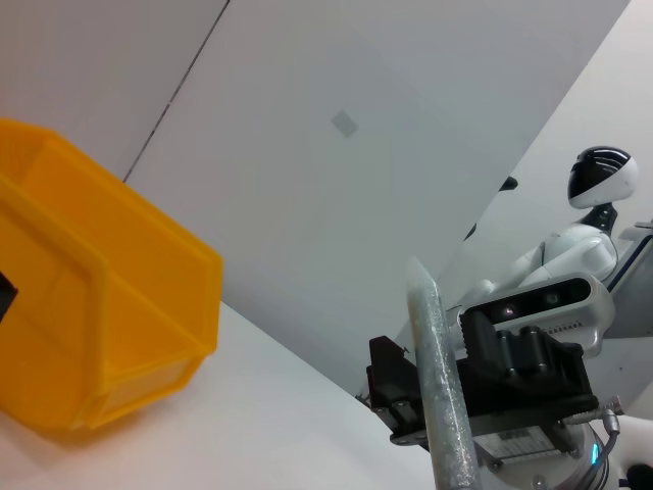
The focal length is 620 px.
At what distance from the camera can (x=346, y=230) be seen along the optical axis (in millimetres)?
787

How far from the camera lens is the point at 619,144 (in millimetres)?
2276

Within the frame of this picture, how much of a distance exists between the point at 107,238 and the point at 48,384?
0.154 meters

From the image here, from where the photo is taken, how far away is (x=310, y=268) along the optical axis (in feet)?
2.617

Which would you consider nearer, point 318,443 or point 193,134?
point 318,443

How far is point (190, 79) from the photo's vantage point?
0.774 meters

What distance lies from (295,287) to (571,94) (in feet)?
6.047

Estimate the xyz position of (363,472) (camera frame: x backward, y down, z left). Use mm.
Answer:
(-573, 206, -41)

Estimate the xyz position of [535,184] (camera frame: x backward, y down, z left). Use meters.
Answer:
(-2.320, -0.234, -0.800)

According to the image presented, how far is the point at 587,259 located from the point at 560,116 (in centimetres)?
76.2

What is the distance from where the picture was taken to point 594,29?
28.45 inches

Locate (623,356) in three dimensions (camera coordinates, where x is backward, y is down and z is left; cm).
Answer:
(-182.4, 31.8, -88.4)

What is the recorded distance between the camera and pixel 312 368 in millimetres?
735

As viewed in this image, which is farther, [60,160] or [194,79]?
[194,79]

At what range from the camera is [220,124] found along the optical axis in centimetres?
78.0

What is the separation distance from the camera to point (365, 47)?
2.462 ft

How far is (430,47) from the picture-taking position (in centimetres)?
74.4

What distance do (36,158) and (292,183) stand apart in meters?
0.342

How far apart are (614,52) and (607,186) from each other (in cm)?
66.2

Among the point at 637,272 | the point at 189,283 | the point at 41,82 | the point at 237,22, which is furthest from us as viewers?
the point at 637,272

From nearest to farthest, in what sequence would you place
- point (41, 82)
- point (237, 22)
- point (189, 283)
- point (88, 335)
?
point (88, 335) → point (189, 283) → point (41, 82) → point (237, 22)

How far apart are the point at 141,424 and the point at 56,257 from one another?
153 millimetres

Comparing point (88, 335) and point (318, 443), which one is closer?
point (88, 335)
